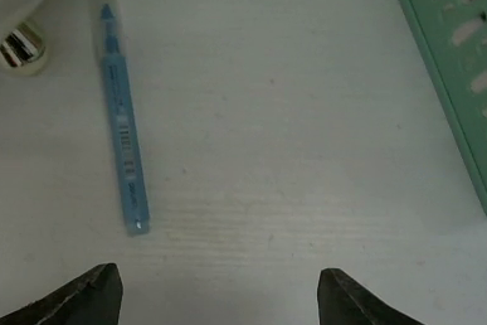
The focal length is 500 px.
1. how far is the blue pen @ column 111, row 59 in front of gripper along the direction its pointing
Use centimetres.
12.2
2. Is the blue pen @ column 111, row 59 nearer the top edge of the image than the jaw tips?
yes
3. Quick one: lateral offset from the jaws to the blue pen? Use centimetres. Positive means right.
-5.3
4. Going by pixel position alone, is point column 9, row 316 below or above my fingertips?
below
